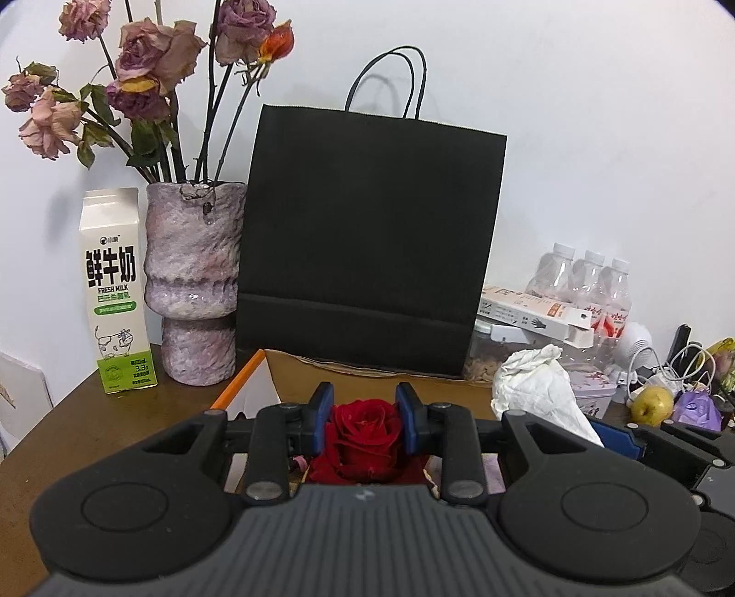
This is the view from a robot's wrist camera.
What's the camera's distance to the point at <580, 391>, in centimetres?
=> That's 36.0 centimetres.
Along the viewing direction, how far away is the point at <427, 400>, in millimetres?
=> Estimated at 351 millimetres.
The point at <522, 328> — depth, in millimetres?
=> It's roughly 356 millimetres from the lens.
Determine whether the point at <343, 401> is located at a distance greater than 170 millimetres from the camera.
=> yes
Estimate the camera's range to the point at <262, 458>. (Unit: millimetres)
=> 70 millimetres.
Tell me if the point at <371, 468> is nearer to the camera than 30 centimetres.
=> yes
